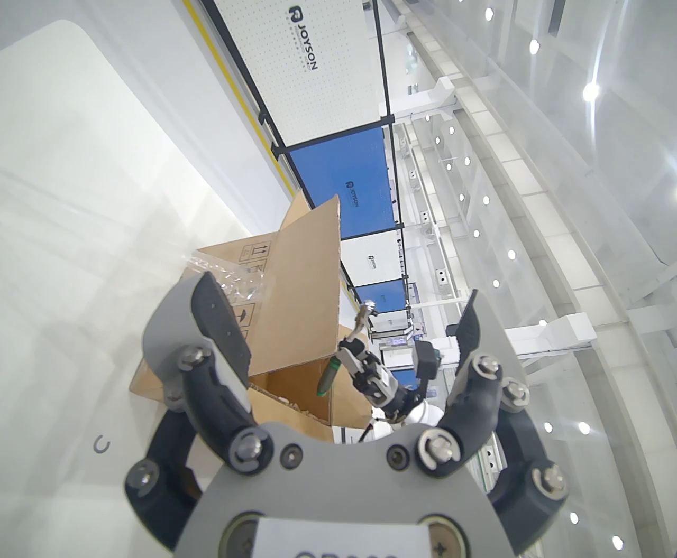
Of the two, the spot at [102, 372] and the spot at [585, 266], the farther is the spot at [585, 266].
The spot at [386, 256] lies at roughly 384.0 cm from the camera.
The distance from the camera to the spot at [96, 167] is 28.9 cm.
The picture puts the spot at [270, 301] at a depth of 28.3 cm.
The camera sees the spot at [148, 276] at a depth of 34.0 cm.
